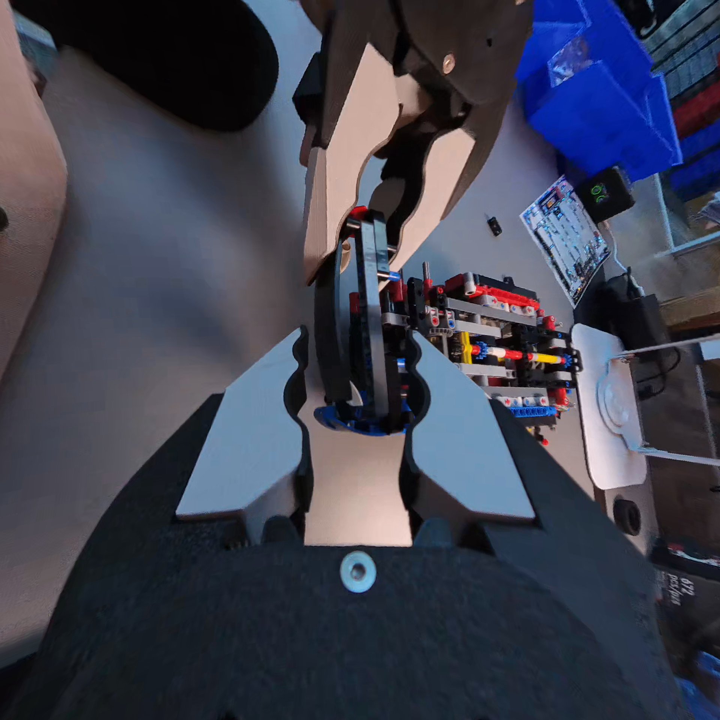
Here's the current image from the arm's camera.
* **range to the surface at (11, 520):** 14.3 cm
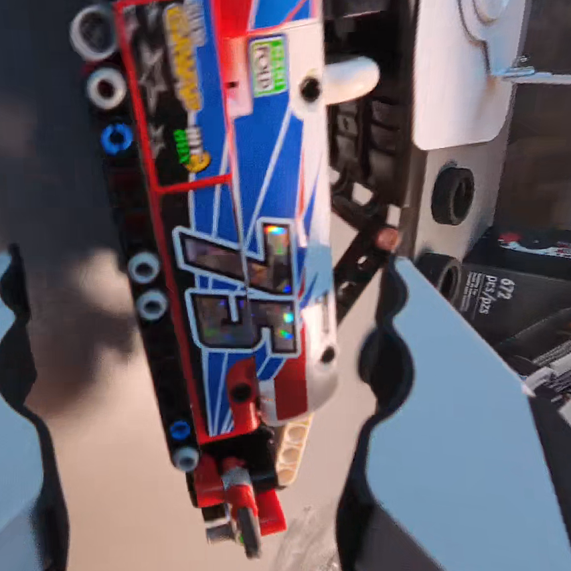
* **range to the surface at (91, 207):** 19.7 cm
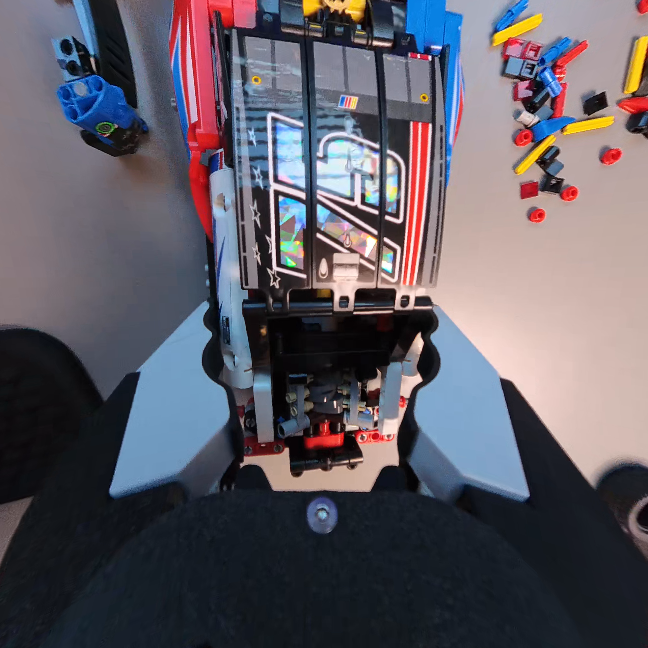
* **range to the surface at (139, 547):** 4.5 cm
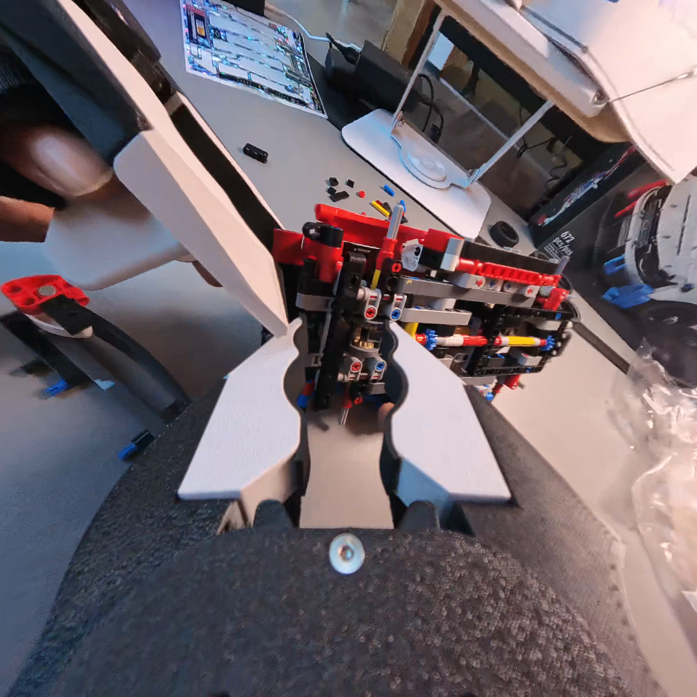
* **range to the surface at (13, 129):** 7.5 cm
